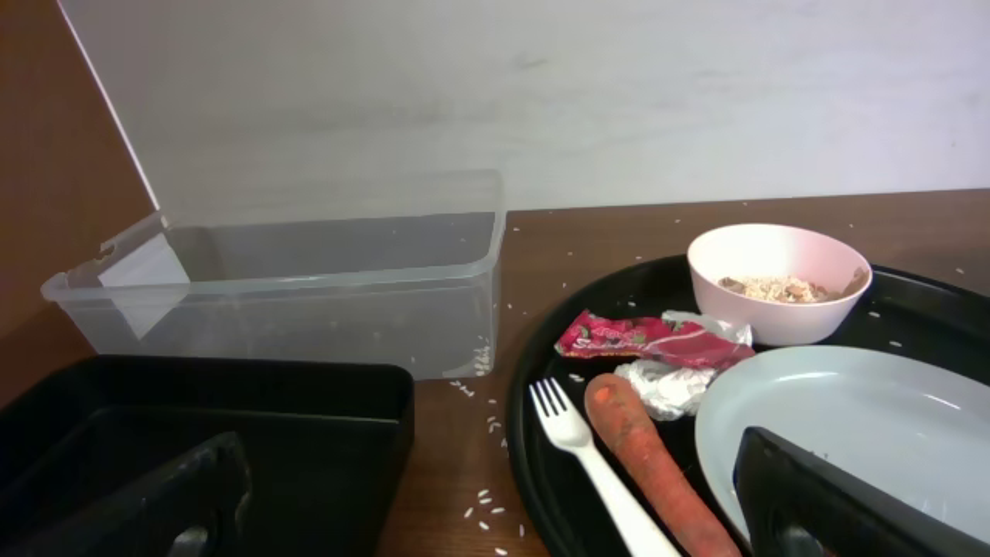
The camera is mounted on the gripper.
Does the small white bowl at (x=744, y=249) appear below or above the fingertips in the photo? Above.
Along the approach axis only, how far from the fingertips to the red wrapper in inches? 8.5
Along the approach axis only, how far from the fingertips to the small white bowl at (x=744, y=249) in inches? 12.4
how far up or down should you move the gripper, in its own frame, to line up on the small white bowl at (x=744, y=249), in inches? 3.5 down
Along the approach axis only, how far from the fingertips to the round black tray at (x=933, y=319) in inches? 9.7
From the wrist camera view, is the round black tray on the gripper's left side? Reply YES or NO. NO.
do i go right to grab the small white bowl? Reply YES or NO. YES.
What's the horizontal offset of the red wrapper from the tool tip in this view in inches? 4.8 to the right
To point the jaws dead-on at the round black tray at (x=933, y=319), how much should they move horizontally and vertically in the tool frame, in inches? 12.6 to the right; 4.5 down
